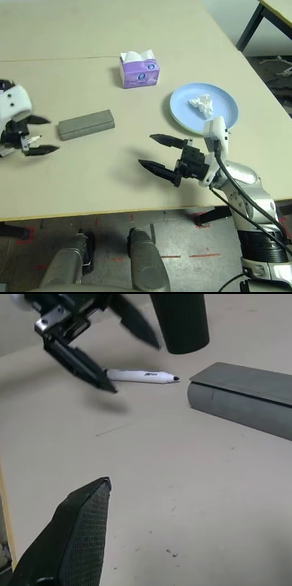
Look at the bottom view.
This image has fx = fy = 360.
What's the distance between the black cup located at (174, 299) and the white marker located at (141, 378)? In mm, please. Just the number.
93
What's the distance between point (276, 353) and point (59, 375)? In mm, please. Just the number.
280
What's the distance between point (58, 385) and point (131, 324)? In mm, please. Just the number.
143
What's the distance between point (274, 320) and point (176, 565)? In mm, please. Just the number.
371
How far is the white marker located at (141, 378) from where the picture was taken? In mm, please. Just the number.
400
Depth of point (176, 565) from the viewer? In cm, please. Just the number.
19.7
